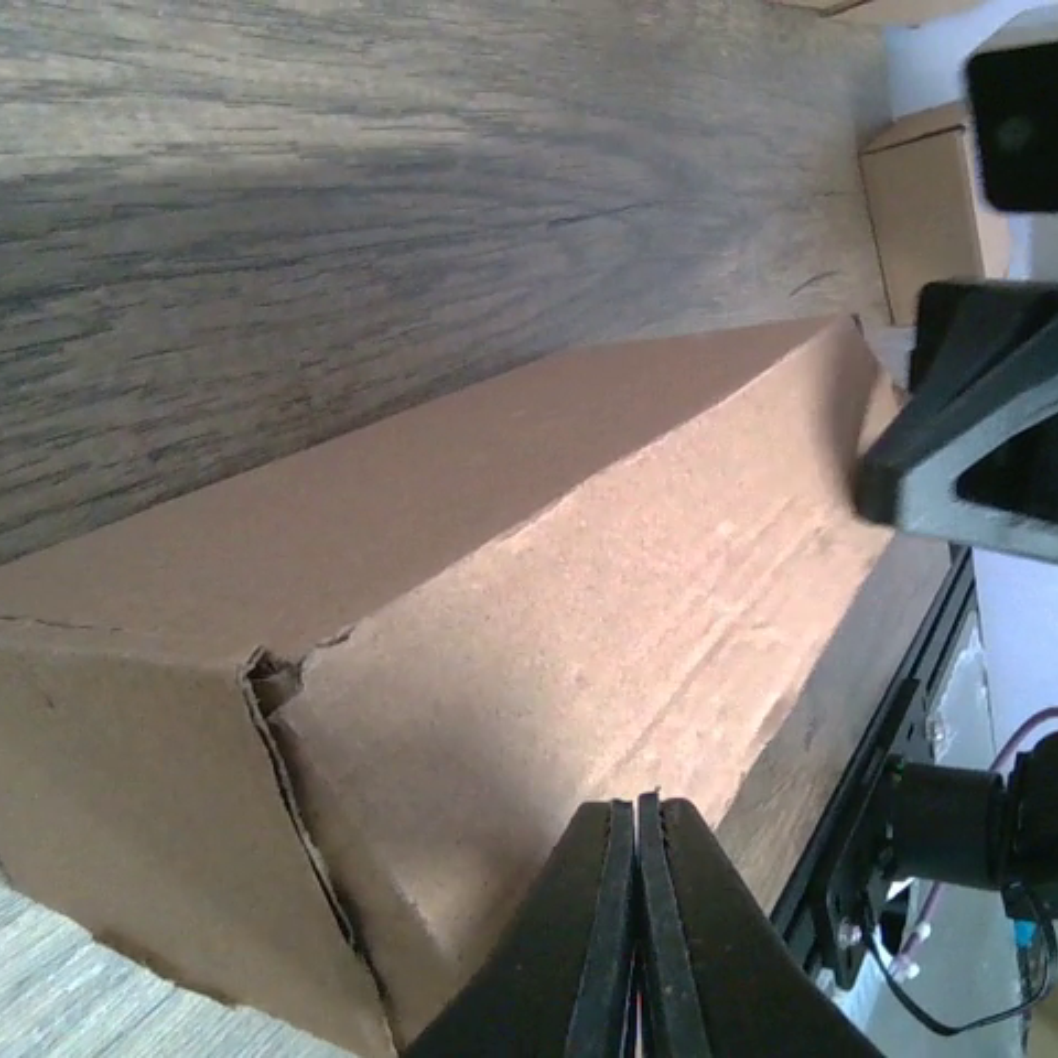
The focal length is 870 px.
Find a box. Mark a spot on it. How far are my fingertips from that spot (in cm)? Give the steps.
Where the fingertips would meet: pixel (635, 851), depth ≈ 9.5 cm
Box: pixel (281, 728), depth ≈ 7.6 cm
Forward = object depth - fingertip depth = 7.6 - 9.5 = -1.9 cm
Right of the fingertips ≈ -3.2 cm
Down from the fingertips ≈ -1.8 cm
Straight-line distance = √(forward² + right² + down²) = √((-1.9)² + (-3.2)² + (-1.8)²) = 4.1 cm
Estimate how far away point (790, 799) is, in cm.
40.3
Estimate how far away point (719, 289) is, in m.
0.358
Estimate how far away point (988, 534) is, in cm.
19.5
